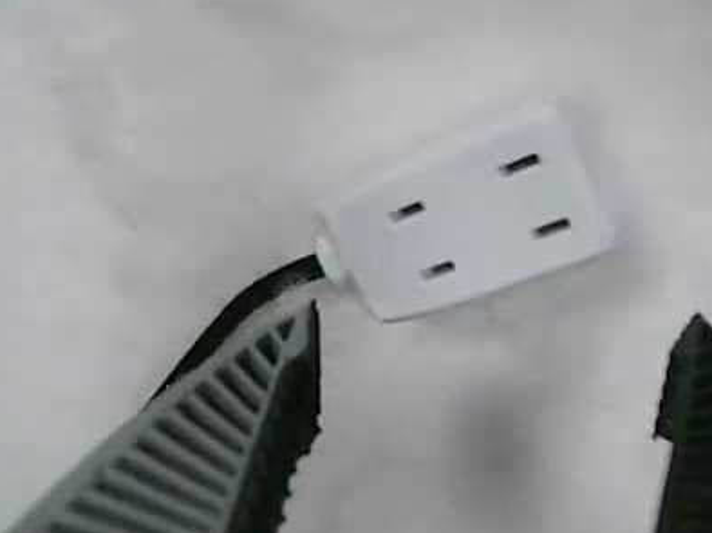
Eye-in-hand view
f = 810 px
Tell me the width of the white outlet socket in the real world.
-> 2.7 cm.
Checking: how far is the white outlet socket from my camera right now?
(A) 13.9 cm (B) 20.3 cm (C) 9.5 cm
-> A
